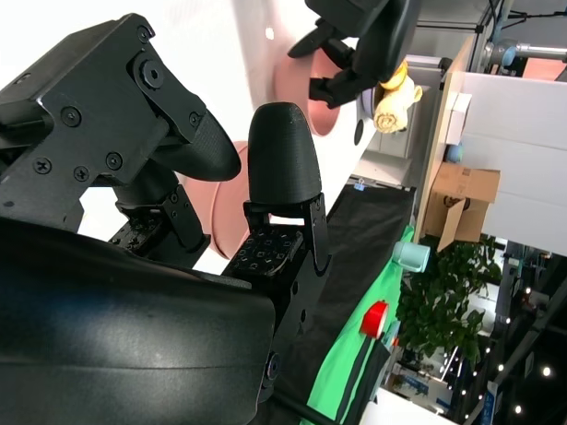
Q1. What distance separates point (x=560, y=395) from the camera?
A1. 400.5 centimetres

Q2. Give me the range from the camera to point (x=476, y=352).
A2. 323.4 centimetres

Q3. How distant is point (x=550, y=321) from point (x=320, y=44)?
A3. 497.4 centimetres

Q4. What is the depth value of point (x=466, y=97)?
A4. 179.8 centimetres

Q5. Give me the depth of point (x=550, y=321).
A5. 408.6 centimetres

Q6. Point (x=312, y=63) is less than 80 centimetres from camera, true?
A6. Yes

